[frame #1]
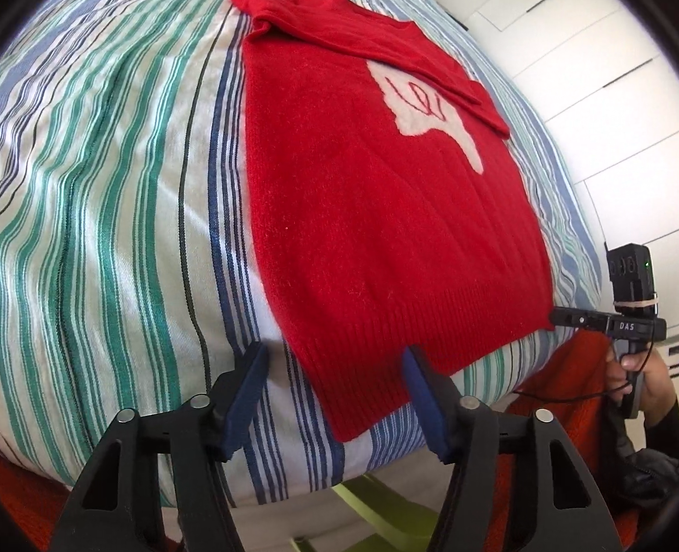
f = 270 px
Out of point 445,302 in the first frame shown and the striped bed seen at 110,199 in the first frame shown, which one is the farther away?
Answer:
point 445,302 in the first frame shown
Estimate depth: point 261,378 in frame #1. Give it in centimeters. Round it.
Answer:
10
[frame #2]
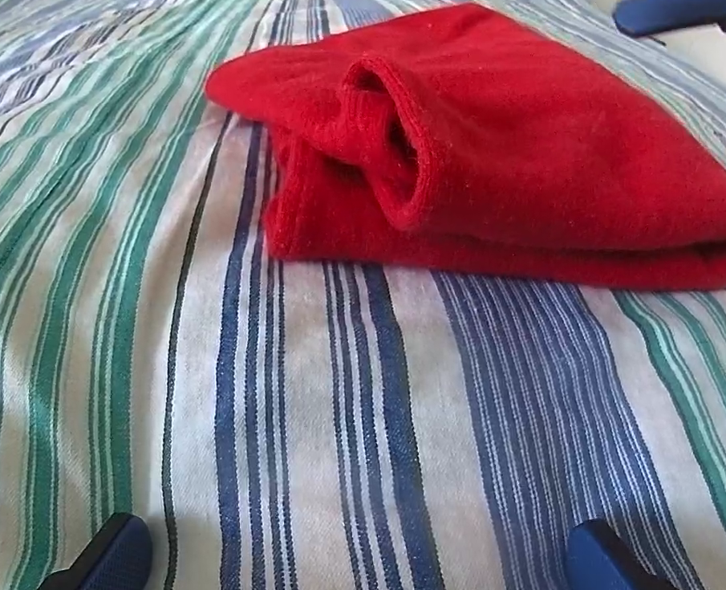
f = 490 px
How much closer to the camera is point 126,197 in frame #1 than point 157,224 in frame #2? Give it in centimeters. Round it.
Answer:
5
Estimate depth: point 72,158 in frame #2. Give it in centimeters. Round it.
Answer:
17
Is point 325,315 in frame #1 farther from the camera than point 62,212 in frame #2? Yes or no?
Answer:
no
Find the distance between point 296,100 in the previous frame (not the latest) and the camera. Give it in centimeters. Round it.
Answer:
15
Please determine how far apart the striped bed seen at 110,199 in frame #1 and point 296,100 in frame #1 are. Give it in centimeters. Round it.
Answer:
13
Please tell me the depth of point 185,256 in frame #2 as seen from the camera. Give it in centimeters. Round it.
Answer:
14
